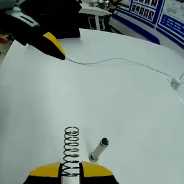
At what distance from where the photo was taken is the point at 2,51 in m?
1.781

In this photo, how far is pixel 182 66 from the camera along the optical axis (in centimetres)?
71.9

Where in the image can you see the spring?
(70,148)

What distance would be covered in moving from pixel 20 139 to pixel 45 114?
0.068 metres

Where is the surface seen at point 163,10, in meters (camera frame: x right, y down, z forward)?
(1.536, -1.661, 2.049)

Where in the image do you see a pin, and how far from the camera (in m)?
(99, 149), 0.167 m

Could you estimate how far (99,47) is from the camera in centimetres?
53.6

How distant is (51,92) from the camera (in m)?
0.282

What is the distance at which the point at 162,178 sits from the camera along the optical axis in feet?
0.609

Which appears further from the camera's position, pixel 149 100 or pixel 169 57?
pixel 169 57

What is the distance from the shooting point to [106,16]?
2253 millimetres

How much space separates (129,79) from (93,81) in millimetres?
122

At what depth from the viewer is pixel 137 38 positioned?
3.075 m

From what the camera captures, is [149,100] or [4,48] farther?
[4,48]

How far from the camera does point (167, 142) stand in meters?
0.249

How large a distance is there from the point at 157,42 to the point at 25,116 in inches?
115.05

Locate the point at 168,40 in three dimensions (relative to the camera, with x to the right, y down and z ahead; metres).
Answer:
(1.539, -1.016, 2.149)

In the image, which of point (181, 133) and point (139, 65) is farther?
point (139, 65)

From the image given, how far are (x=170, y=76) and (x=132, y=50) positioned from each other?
0.736 feet
